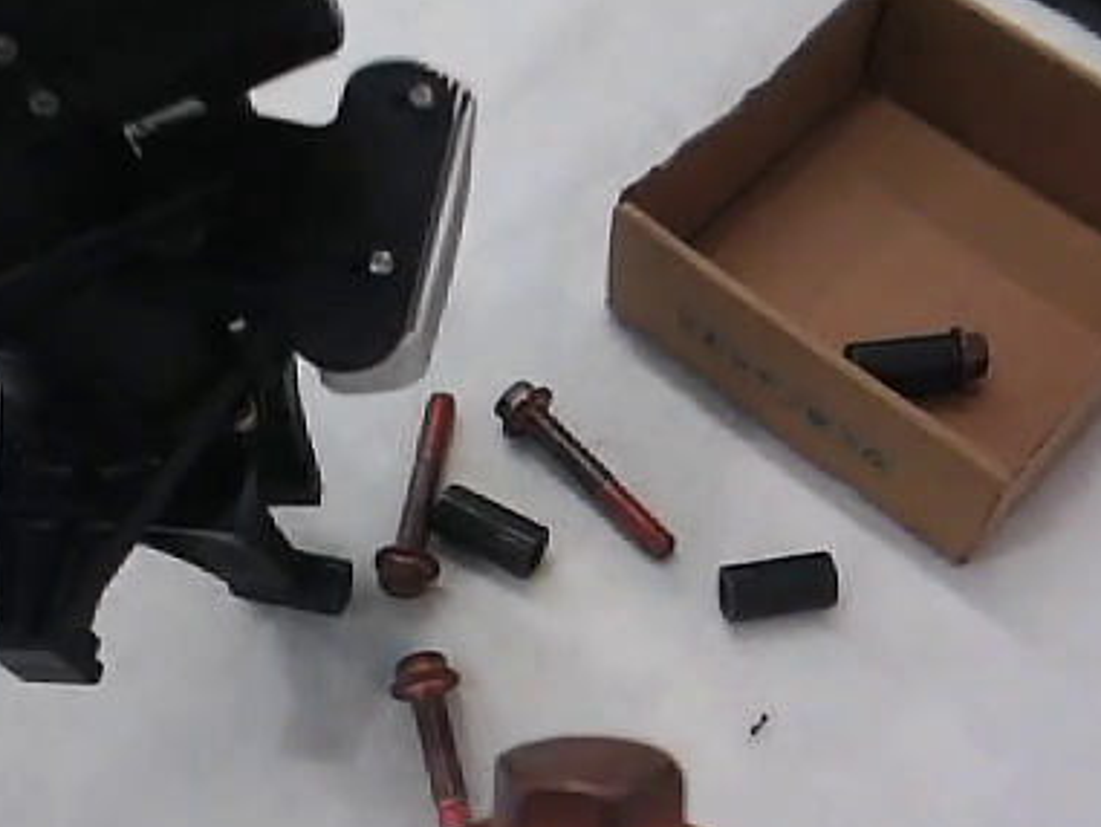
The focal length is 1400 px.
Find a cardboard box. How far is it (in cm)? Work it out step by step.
Position in the image: (926, 174)
Edge pixels: (775, 433), (1054, 57)
Span in the image = sqrt((1054 - 775)^2 + (433 - 57)^2) = 468 px
Physical span: about 15.8 cm
Depth = focal length * physical span / span in the image = 1400 * 15.8 / 468 = 47.3 cm
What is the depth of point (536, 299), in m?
0.488
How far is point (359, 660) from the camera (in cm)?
43.4
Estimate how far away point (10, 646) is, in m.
0.287
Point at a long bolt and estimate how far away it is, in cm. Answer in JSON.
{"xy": [406, 565], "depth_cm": 42.3}
